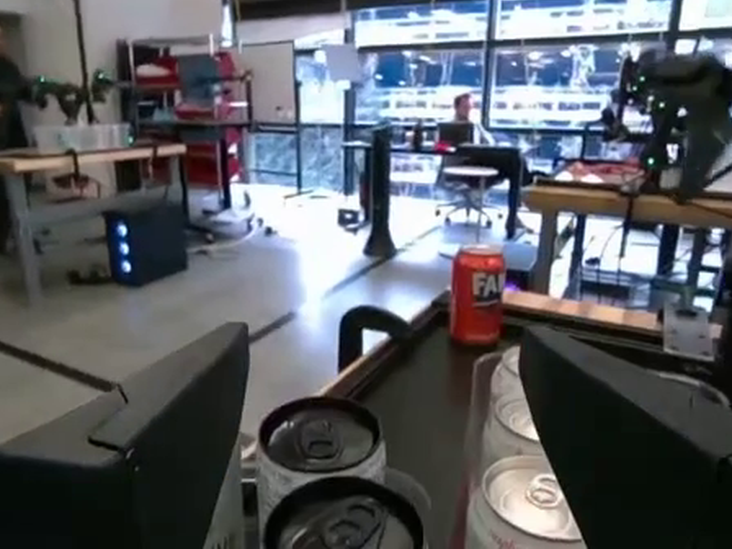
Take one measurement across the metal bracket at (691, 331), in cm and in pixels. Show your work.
Actual span ≈ 5.9 cm
Edge pixels: (664, 331), (709, 331)
Span in pixels = 709 - 664 = 45 px
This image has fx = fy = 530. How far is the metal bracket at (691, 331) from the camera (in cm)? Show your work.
Distance from the camera = focal length * actual span / span in pixels = 530 * 5.9 / 45 = 69.5 cm
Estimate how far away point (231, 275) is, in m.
3.551
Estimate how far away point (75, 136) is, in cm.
307.7
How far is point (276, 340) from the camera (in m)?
2.604
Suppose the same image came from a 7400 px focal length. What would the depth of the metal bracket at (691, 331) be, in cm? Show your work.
Distance from the camera = focal length * actual span / span in pixels = 7400 * 5.9 / 45 = 970.2 cm
